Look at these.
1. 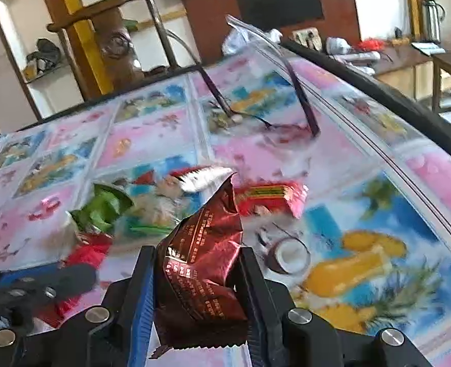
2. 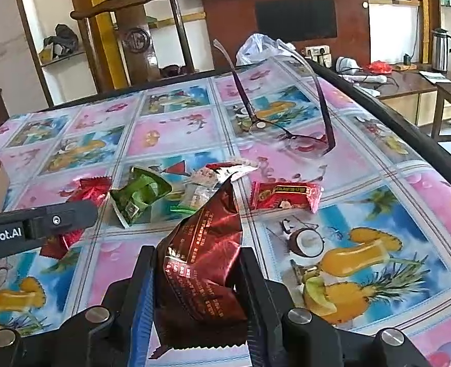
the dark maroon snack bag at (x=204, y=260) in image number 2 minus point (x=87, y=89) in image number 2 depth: -143 centimetres
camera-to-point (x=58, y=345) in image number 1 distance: 6 centimetres
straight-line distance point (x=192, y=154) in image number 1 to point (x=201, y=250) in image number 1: 25 centimetres
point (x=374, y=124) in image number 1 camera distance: 28 centimetres
